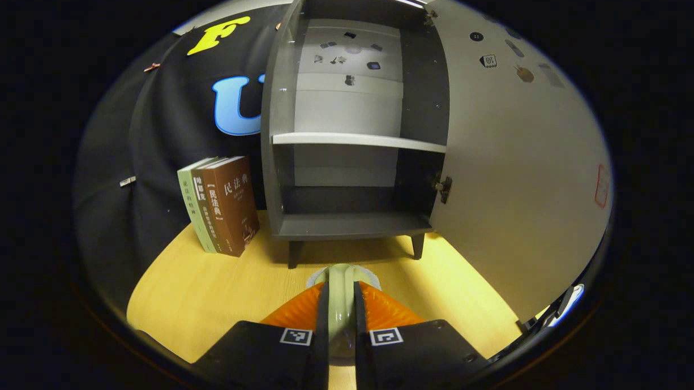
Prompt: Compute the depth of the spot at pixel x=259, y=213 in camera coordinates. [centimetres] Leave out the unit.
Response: 64.1

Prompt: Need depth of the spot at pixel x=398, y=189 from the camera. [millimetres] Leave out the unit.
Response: 591

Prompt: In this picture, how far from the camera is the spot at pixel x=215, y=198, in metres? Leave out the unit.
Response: 0.338

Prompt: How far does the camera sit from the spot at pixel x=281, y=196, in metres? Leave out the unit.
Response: 0.367

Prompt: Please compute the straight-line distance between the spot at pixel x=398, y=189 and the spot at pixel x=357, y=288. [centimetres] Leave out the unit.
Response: 50.7

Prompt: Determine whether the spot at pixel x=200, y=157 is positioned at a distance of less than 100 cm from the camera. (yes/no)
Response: Yes.

